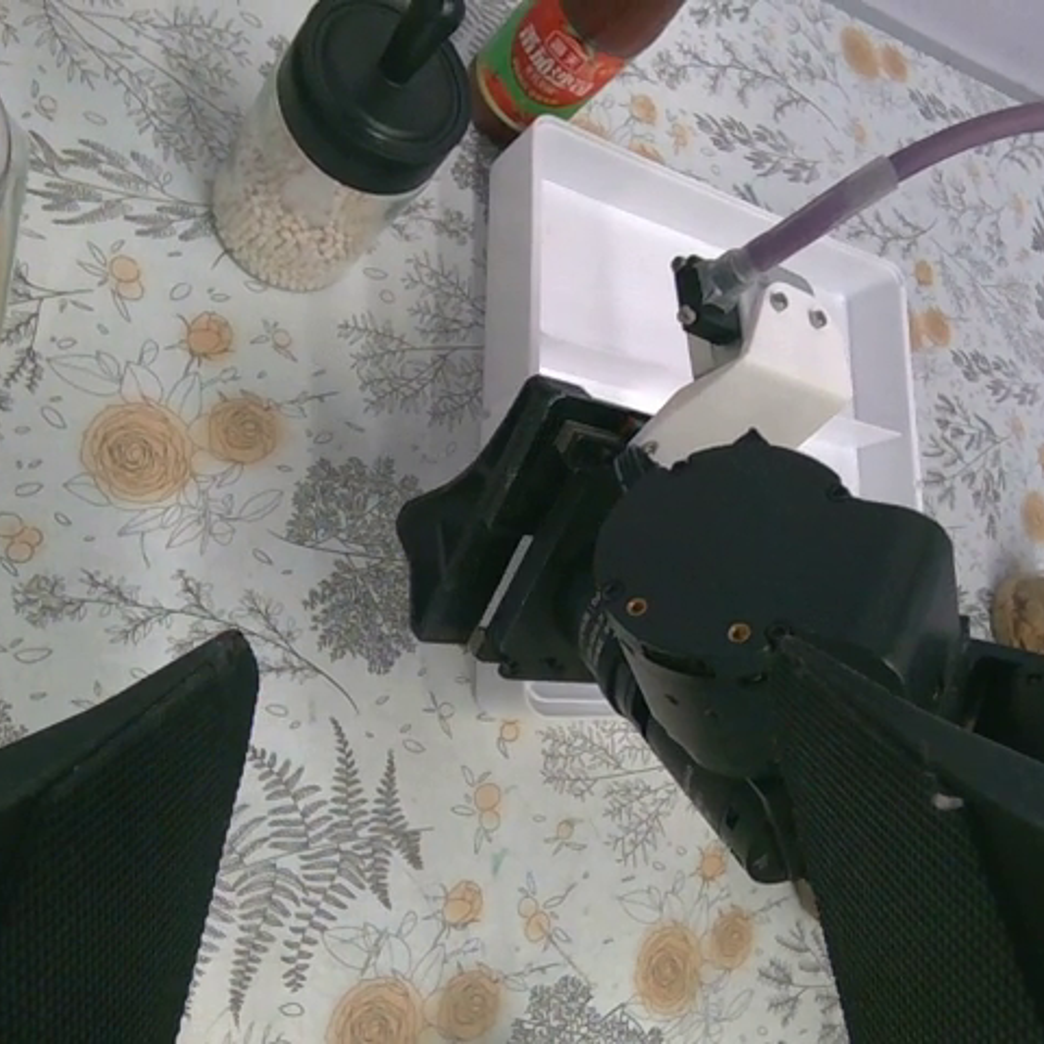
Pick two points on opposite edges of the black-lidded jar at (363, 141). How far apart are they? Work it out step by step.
True size ≈ 5.9 cm
Opposite edges: (268, 83), (427, 181)
Apparent size = sqrt((427 - 268)^2 + (181 - 83)^2) = 187 px
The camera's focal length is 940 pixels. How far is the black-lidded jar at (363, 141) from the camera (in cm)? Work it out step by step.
Distance from the camera = focal length * true size / apparent size = 940 * 5.9 / 187 = 29.7 cm
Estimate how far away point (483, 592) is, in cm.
31.9
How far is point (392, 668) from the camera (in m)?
0.386
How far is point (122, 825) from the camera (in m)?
0.098
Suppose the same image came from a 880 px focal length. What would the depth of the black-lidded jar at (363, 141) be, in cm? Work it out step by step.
Distance from the camera = focal length * true size / apparent size = 880 * 5.9 / 187 = 27.8 cm
